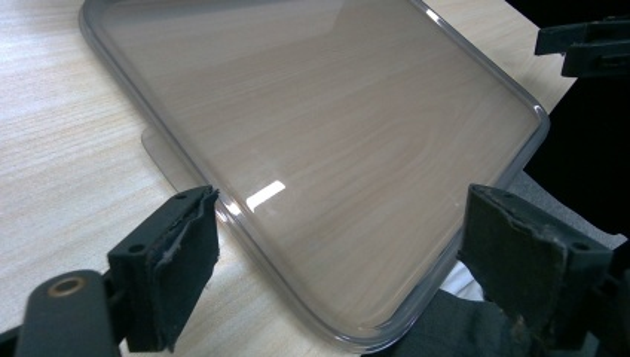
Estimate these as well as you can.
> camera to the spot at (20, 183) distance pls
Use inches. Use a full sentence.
Along the camera's viewing axis, the spot at (20, 183) is 4.8 inches out.
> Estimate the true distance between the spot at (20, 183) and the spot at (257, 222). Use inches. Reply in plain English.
Straight-line distance, the spot at (20, 183) to the spot at (257, 222): 3.6 inches.
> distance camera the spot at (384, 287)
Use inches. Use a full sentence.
The camera is separated from the spot at (384, 287) by 6.1 inches.
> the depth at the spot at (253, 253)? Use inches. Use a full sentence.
The spot at (253, 253) lies at roughly 5.5 inches from the camera.
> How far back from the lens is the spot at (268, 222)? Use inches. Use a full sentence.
In camera coordinates, the spot at (268, 222) has a depth of 5.9 inches.
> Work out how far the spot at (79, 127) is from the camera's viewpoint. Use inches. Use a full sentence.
The spot at (79, 127) lies at roughly 5.5 inches from the camera.
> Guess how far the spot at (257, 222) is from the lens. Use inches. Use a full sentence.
From where the picture was taken, the spot at (257, 222) is about 5.8 inches away.
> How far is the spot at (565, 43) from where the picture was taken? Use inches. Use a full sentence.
Along the camera's viewing axis, the spot at (565, 43) is 11.9 inches out.
